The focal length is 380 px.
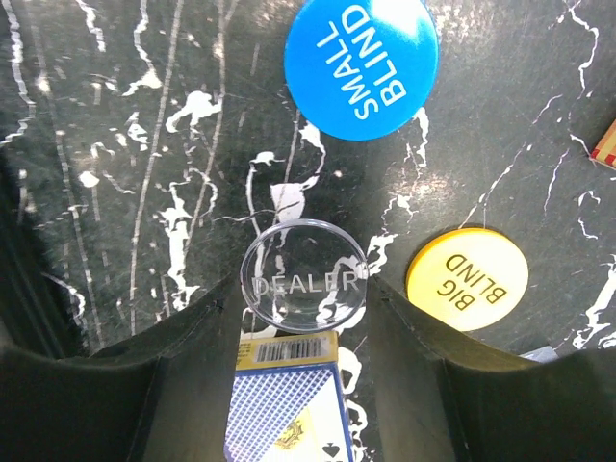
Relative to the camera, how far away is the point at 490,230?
0.153m

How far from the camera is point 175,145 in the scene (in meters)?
0.142

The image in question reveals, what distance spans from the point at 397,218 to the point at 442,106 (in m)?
0.045

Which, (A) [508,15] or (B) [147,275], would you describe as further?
(B) [147,275]

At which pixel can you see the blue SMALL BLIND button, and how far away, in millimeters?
[362, 64], 122 millimeters

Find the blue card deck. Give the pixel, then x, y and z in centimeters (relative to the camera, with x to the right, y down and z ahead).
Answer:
(279, 414), at (-1.4, 8.5, 17.7)

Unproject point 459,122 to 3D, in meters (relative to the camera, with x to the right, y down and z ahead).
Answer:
(0.054, -0.040, 0.135)

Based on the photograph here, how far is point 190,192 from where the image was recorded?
0.494ft

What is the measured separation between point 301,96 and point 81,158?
0.089 meters

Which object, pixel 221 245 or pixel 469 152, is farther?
pixel 221 245

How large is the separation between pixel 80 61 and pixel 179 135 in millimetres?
40

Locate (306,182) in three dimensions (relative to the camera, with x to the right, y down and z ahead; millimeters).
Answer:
(-1, -20, 147)

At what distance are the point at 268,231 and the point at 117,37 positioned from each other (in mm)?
85

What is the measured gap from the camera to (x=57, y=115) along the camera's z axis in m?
0.138

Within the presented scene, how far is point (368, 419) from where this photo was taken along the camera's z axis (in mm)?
102

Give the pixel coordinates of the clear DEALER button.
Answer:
(304, 276)

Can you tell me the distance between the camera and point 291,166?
0.474 feet

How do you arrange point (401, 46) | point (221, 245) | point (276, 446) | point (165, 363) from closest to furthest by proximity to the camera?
1. point (165, 363)
2. point (401, 46)
3. point (221, 245)
4. point (276, 446)

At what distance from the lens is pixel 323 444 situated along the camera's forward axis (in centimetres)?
18.7

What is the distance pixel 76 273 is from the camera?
170 mm
